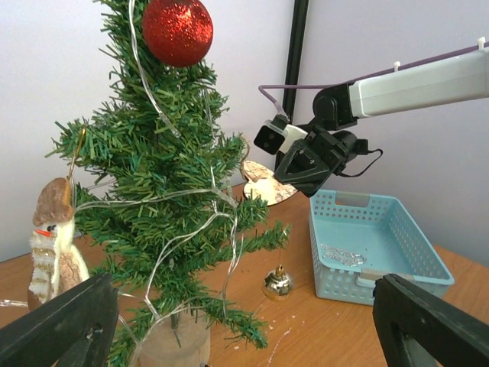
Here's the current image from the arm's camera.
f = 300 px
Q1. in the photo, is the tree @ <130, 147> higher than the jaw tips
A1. yes

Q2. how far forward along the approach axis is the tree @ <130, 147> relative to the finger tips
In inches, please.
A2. about 7.1 in

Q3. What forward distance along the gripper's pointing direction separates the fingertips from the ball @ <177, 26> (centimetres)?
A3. about 14.4 cm

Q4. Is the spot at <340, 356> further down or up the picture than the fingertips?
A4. down

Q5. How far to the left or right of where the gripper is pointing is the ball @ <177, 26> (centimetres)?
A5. left by 4.5 cm

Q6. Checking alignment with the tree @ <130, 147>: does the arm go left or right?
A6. left

